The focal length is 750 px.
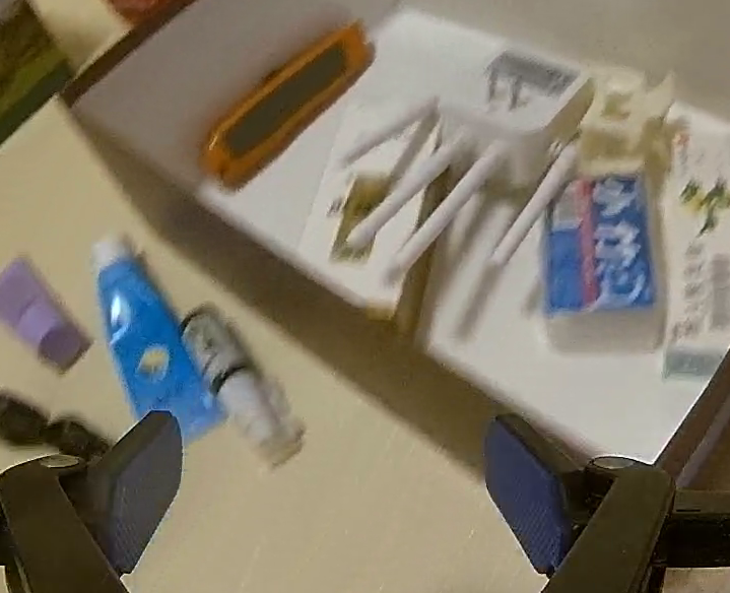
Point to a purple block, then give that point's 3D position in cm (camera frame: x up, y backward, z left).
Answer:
(29, 311), at (-1.1, -41.5, 19.5)

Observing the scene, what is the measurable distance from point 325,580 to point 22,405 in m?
0.197

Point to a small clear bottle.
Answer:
(243, 375)

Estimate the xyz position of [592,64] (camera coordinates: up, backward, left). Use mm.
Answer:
(137, -428, -138)

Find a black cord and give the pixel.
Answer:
[36,422]

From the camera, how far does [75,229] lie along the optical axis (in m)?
0.482

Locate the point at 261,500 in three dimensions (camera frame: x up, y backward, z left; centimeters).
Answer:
(-9.5, -34.5, 4.7)

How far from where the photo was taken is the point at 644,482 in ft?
0.303

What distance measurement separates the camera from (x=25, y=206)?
1.681 feet

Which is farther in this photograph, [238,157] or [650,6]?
[238,157]

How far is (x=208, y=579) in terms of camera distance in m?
0.328

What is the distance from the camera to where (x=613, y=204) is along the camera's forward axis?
34.3 centimetres

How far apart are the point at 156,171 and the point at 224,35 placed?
0.157m

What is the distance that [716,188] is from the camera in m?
0.337

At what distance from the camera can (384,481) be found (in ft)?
1.101

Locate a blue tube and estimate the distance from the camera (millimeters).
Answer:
(147, 336), 398 millimeters

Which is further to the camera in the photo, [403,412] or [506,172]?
[506,172]

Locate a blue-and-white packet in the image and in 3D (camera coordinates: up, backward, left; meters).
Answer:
(605, 254), at (0.018, -0.329, -0.108)

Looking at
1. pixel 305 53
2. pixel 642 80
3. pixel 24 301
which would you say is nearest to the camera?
pixel 642 80

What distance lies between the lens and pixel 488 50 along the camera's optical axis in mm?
471

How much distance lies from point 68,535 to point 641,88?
0.382m

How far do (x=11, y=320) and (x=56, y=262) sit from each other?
2.28 inches

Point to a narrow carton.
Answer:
[710, 244]
